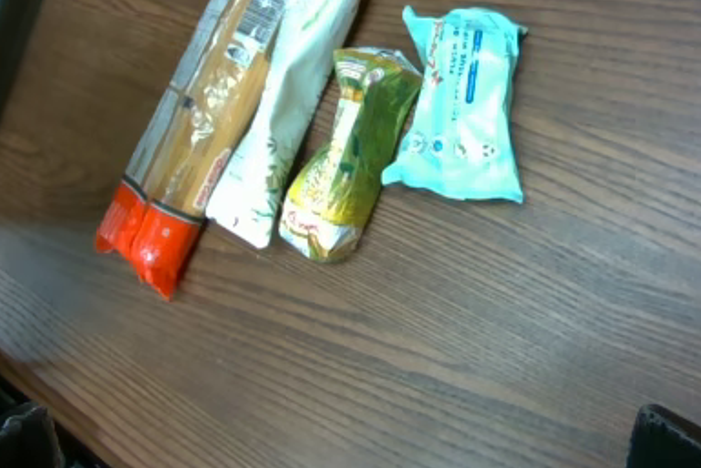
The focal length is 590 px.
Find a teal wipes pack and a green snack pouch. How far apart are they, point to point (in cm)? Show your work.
Teal wipes pack: at (456, 157), depth ~ 35.9 cm
Green snack pouch: at (334, 193), depth ~ 36.6 cm
Gap across the image ~ 7.7 cm
Depth gap = 36.6 - 35.9 = 0.7 cm
Total distance = sqrt(gap across the image**2 + depth gap**2) = sqrt(7.7**2 + 0.7**2) = 7.7 cm
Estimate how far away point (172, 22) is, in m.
0.507
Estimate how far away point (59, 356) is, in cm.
51.2
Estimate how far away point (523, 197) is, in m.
0.366
